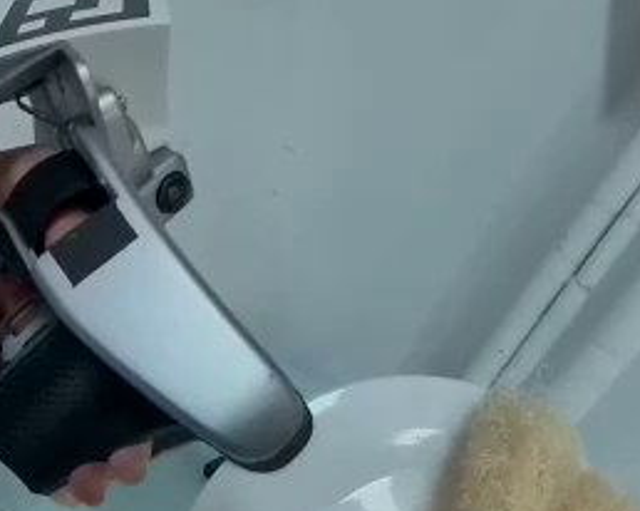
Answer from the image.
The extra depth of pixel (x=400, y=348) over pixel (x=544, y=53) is 9.5 in.
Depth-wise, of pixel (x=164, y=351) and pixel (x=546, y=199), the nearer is pixel (x=164, y=351).
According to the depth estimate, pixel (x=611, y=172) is 23.2 in from the camera.
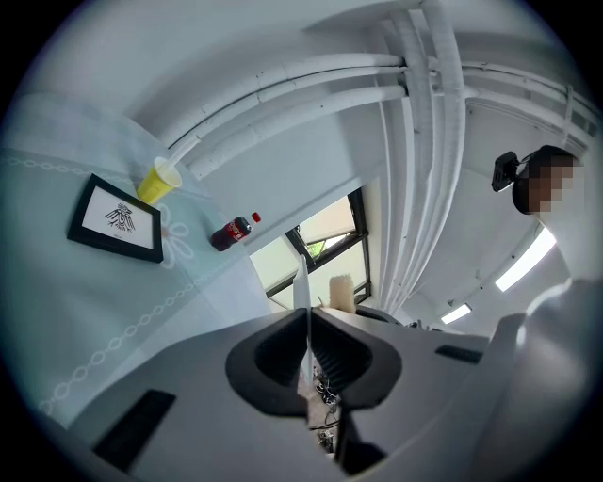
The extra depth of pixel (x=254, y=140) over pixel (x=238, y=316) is 6.9 in.
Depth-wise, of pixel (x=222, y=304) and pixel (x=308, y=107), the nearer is pixel (x=222, y=304).
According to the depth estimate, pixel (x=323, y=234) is 75.5 in from the camera.
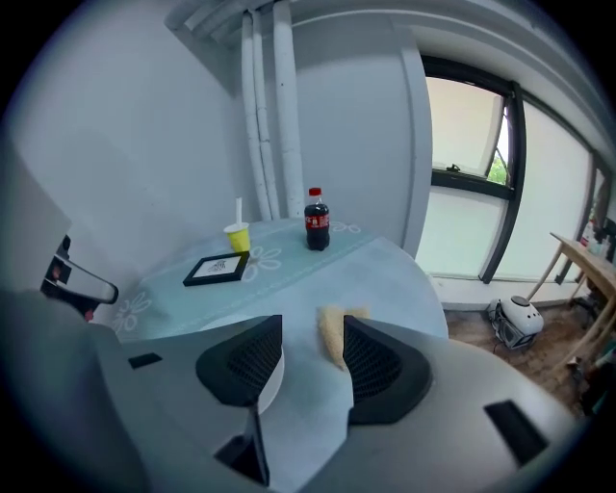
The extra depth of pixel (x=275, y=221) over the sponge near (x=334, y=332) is 19.2 in.
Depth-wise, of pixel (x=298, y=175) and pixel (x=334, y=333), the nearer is pixel (x=334, y=333).
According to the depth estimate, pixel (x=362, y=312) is 7.2 in from the camera.
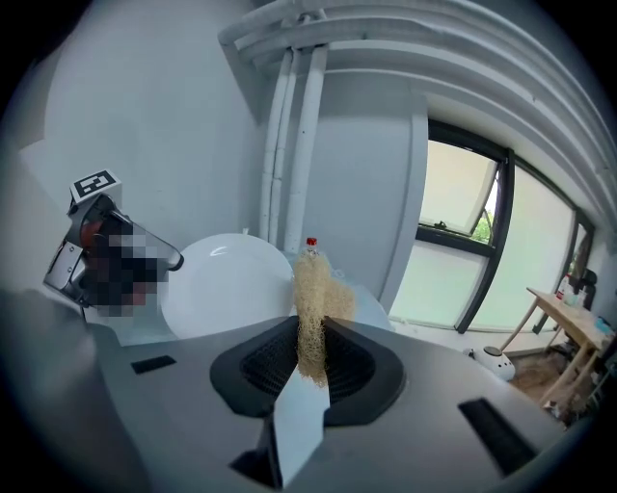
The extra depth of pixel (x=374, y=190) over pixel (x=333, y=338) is 25.6 in.
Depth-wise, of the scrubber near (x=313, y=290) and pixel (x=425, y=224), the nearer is the scrubber near (x=313, y=290).
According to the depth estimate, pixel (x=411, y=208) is 26.8 in from the camera.
